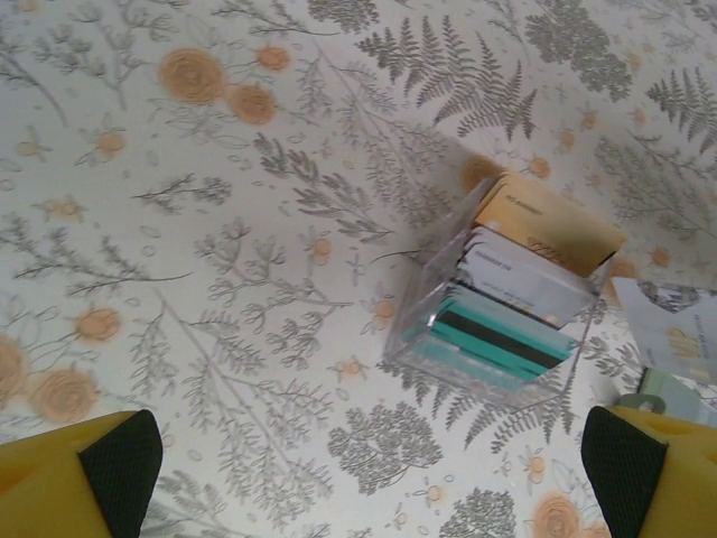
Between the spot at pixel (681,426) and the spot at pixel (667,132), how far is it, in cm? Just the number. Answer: 43.4
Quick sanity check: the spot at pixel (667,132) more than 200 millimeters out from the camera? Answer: yes
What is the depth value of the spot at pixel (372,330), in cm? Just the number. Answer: 28.4
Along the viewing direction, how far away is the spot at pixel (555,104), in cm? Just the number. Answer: 37.1
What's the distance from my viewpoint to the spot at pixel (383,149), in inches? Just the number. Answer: 12.2
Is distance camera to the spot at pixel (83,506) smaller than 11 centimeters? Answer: yes
